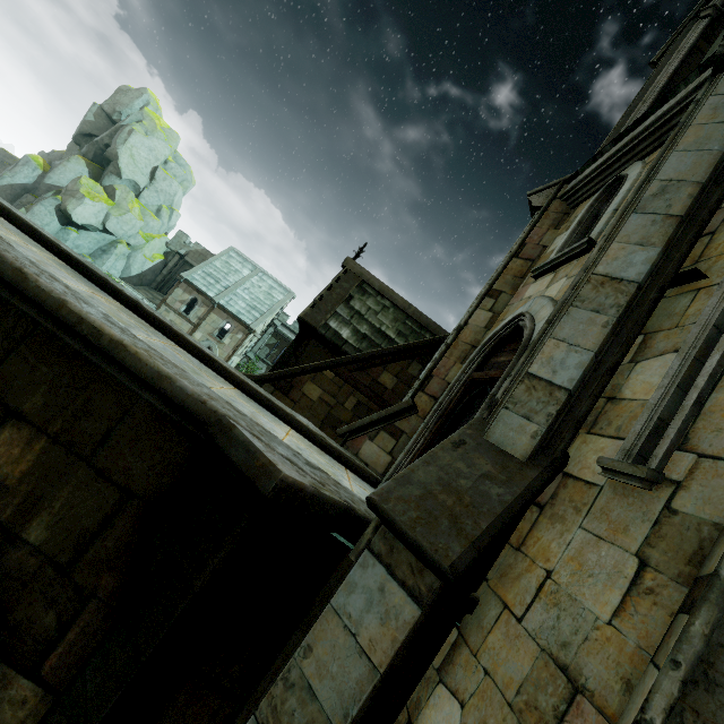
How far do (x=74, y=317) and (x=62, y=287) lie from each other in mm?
575

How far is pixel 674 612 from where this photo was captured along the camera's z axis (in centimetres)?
215

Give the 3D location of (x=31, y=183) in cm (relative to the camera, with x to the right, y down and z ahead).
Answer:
(-3062, -1649, 3350)

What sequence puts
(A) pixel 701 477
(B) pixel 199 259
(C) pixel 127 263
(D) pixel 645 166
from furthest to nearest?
1. (B) pixel 199 259
2. (C) pixel 127 263
3. (D) pixel 645 166
4. (A) pixel 701 477

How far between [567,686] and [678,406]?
2.34 meters

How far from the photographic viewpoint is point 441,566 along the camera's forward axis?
2658mm

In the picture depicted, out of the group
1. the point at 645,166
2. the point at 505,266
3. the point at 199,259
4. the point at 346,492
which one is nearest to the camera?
the point at 346,492

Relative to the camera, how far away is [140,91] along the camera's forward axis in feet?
132

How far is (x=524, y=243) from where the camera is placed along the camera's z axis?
804 cm

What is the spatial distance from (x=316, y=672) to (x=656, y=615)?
2.54 m

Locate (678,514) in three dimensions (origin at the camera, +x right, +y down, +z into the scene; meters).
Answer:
(2.17, 1.04, 2.48)

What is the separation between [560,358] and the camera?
3791mm

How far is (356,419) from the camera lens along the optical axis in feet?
37.7

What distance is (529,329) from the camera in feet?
17.5

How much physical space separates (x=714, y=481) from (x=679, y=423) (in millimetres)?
533

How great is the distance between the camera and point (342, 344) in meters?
12.1

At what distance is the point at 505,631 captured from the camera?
3.06 metres

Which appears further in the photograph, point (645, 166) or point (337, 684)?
point (645, 166)

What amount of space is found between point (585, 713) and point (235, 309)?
120ft

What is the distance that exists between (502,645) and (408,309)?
38.2ft

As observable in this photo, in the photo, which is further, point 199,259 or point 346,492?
point 199,259

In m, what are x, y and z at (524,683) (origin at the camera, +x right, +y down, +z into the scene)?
(1.19, 2.35, 2.64)

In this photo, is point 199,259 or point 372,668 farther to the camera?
point 199,259
